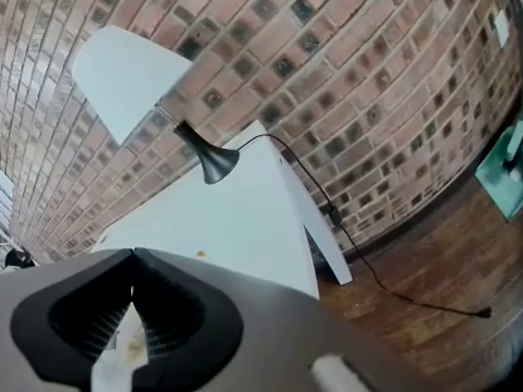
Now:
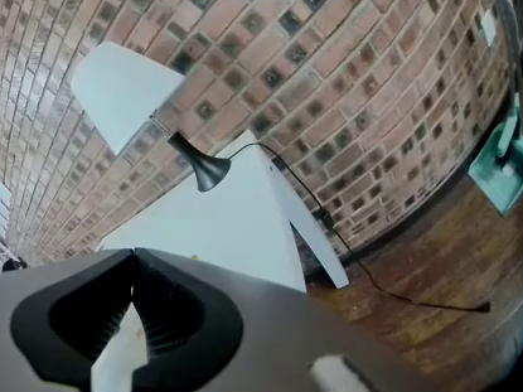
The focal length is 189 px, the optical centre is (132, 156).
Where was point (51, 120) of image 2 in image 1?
[52, 109]
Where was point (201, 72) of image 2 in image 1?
[208, 59]
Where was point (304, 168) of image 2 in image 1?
[313, 161]
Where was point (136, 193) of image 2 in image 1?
[140, 184]
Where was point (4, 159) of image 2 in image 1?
[6, 149]
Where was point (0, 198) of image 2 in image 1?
[3, 189]
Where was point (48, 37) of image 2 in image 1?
[48, 23]
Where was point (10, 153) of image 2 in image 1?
[12, 143]
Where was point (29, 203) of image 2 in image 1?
[32, 193]
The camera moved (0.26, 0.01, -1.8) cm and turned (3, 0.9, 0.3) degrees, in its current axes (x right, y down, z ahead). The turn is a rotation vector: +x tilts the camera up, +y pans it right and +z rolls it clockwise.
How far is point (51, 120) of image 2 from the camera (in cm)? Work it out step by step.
Match in image 1: (52, 109)
Lens distortion: too large to triangulate
Depth ≈ 69.1 cm
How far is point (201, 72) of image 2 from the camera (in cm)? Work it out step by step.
Match in image 1: (208, 59)
Lens distortion: too large to triangulate
Depth ≈ 42.3 cm
